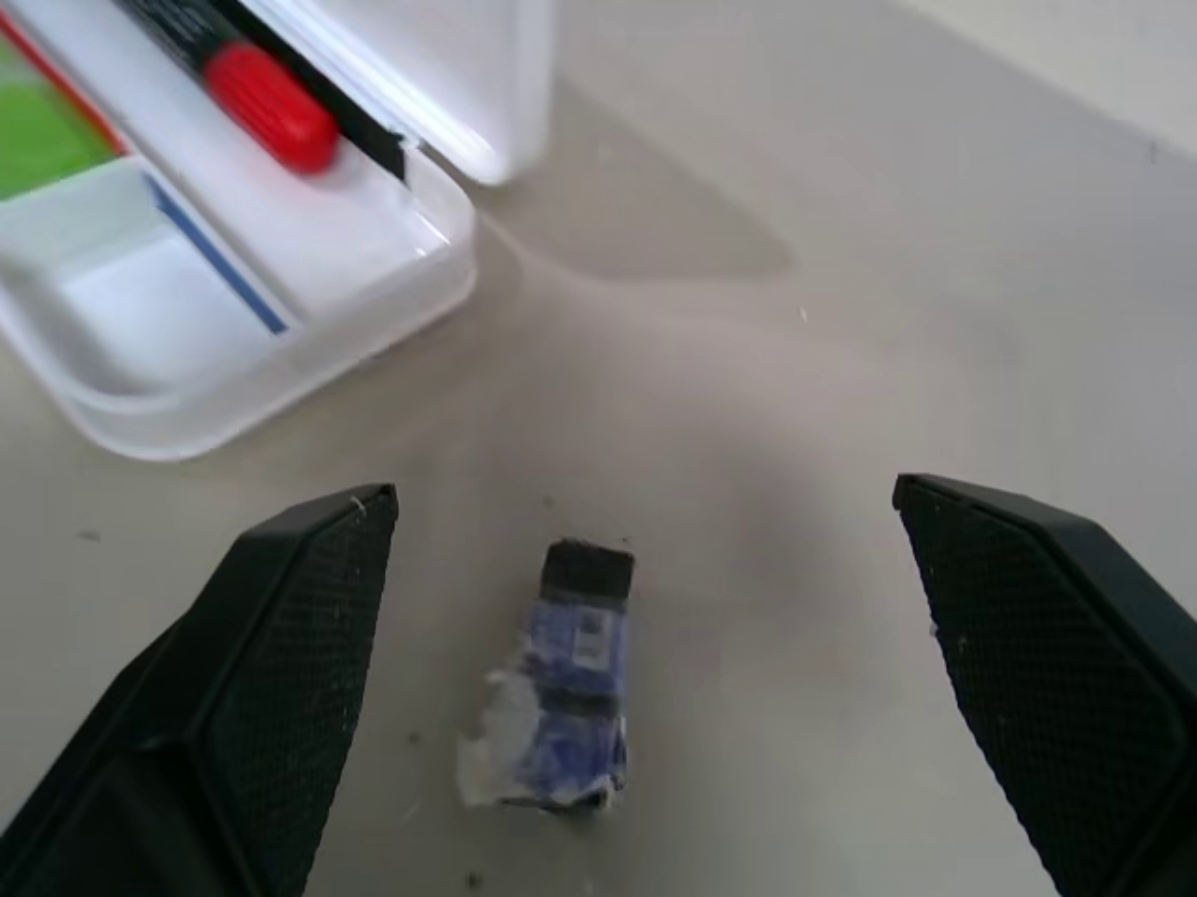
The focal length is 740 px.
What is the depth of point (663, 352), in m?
0.168
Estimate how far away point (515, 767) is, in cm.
10.9
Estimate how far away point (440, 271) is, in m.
0.161
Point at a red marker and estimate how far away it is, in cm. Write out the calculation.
Location: (251, 85)
Edges: (212, 95), (258, 49)
Apparent span = sqrt((258 - 212)^2 + (95 - 49)^2) = 65 px
Actual span ≈ 1.6 cm
Distance from the camera = focal length * actual span / apparent span = 740 * 1.6 / 65 = 18.2 cm
